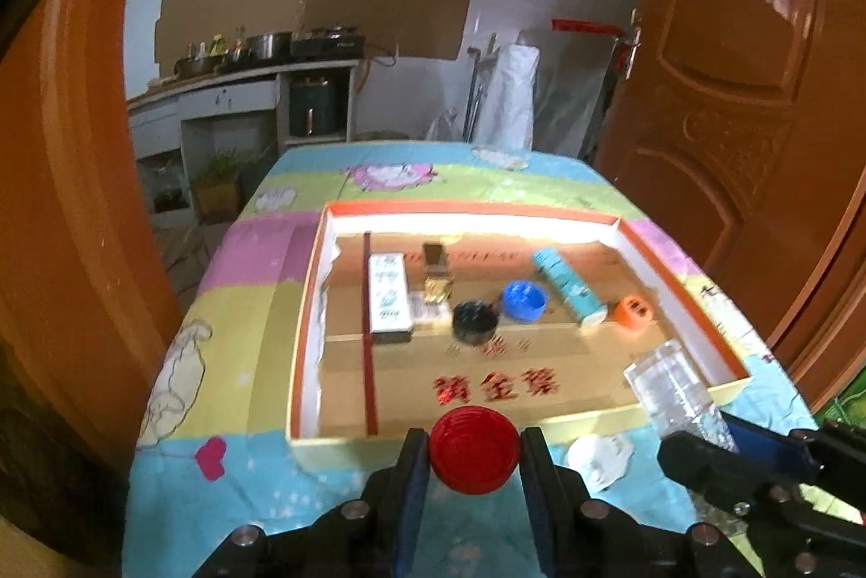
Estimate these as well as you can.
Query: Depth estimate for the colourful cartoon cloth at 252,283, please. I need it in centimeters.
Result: 24.9 centimeters
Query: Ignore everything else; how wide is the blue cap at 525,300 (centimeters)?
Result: 3.3 centimeters
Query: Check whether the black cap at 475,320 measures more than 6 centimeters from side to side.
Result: no
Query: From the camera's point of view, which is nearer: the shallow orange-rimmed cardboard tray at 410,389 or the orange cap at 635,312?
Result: the shallow orange-rimmed cardboard tray
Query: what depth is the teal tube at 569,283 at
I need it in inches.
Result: 11.1 inches
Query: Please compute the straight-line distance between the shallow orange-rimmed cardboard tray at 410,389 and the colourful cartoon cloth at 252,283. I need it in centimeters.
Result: 16.0 centimeters
